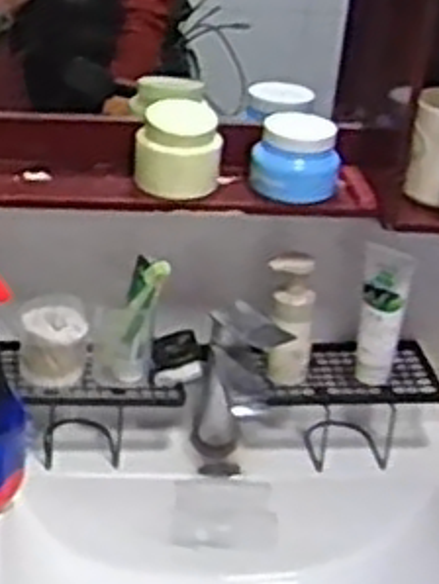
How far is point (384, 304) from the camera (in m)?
1.17
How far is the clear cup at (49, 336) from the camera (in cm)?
120.1
